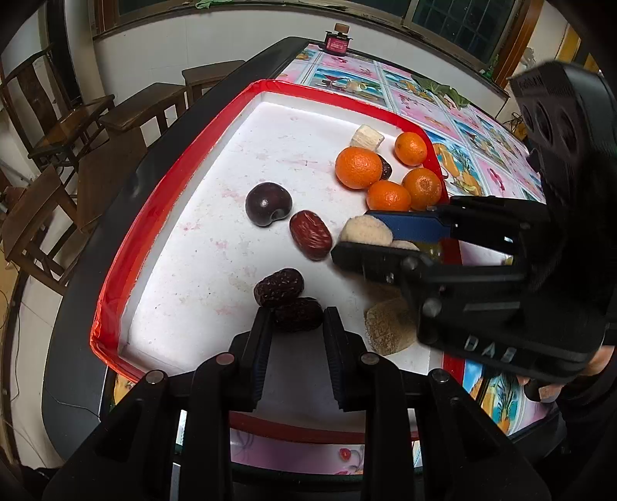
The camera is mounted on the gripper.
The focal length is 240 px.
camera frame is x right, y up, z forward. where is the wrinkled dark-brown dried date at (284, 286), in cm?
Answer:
(-0.7, -1.7, 12.3)
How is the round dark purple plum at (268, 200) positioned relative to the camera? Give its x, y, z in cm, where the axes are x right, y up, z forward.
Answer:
(-1.7, 3.1, 14.1)
